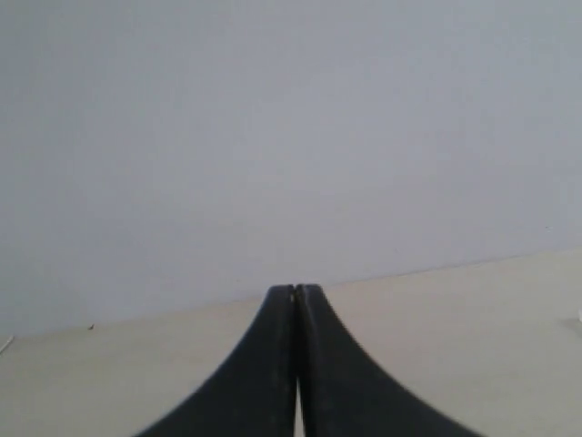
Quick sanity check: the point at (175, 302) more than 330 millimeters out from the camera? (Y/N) Y
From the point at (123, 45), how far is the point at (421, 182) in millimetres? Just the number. 474
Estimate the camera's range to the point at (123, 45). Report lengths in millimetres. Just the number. 604
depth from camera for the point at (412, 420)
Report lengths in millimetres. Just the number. 61
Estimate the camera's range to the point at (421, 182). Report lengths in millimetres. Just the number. 697
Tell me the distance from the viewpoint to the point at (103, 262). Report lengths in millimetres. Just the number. 670
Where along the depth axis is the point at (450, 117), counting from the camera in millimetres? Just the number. 678
